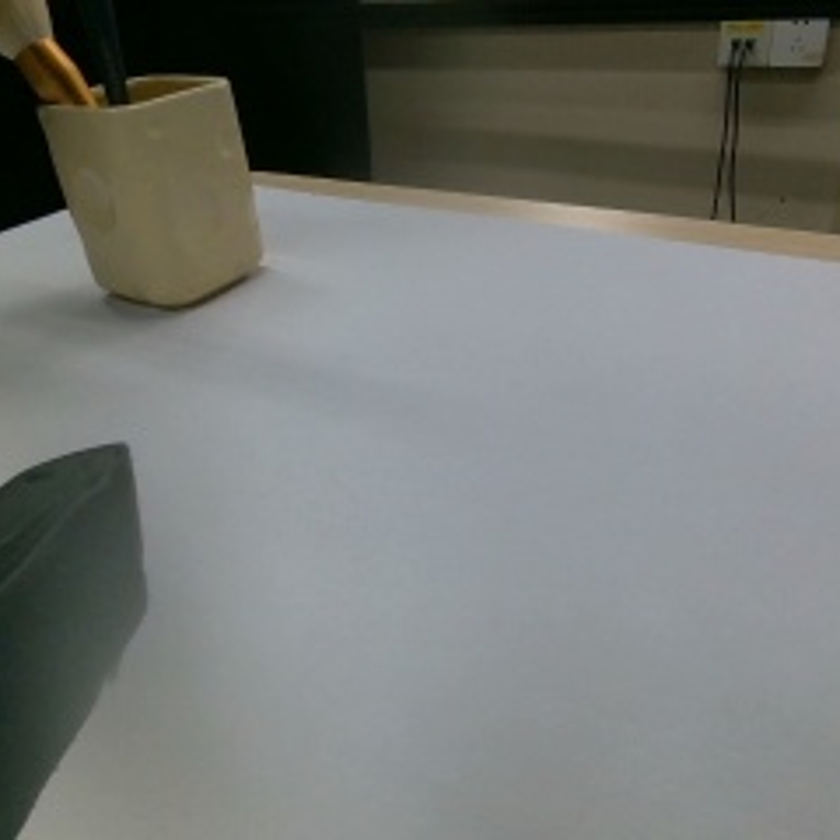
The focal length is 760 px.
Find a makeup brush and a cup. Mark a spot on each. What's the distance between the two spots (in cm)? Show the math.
Makeup brush: pixel (29, 43), depth ~ 37.4 cm
Cup: pixel (148, 155), depth ~ 37.5 cm
Offset across the image ~ 8.1 cm
Depth offset = 37.5 - 37.4 = 0.1 cm
Total distance = sqrt(offset across the image**2 + depth offset**2) = sqrt(8.1**2 + 0.1**2) = 8.1 cm
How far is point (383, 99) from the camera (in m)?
1.701
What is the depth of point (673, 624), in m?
0.206
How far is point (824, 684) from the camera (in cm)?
18.6
